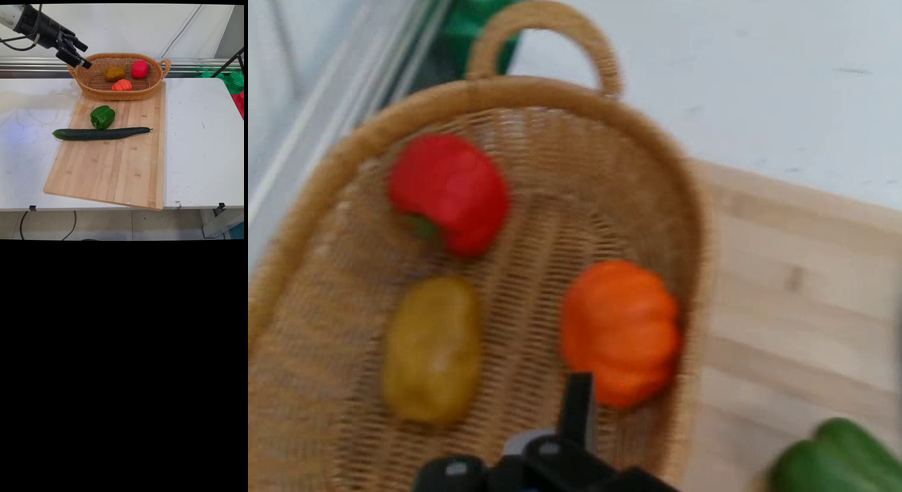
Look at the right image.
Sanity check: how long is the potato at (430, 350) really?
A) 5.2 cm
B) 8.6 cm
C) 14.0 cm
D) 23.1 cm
B
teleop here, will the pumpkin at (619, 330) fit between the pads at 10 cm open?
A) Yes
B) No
A
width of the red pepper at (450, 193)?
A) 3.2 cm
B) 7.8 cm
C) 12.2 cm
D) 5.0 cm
B
